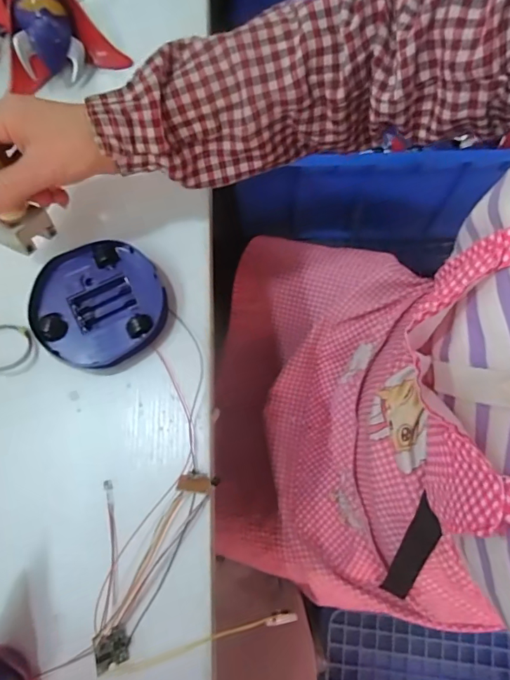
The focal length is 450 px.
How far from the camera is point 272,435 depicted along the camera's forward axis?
56.6 cm

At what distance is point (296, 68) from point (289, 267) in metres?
0.292

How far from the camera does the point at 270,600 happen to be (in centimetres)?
65.7

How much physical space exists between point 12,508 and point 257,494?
278 millimetres

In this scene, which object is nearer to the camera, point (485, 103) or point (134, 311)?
point (485, 103)

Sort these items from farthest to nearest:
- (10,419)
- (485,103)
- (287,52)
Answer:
(10,419), (287,52), (485,103)

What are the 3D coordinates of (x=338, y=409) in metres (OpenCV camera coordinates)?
(0.095, 0.079, 0.514)

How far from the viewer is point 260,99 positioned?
0.321 metres

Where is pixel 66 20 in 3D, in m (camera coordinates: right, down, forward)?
(-0.184, -0.311, 0.442)

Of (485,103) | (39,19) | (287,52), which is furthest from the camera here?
(39,19)

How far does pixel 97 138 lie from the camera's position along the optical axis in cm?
31.4

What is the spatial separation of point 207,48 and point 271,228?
473 millimetres

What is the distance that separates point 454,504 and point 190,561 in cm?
20.0

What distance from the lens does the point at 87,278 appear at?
0.395 metres

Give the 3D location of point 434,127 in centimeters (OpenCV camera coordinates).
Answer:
(12.4, -14.7, 31.5)

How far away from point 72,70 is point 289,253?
312 millimetres

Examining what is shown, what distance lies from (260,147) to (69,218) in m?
0.189

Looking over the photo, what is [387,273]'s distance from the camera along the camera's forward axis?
21.35 inches

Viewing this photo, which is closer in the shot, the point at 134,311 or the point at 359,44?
the point at 359,44

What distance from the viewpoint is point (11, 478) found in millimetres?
373

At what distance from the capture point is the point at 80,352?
0.376 metres

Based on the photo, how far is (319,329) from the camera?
1.827ft

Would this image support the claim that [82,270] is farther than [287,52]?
Yes
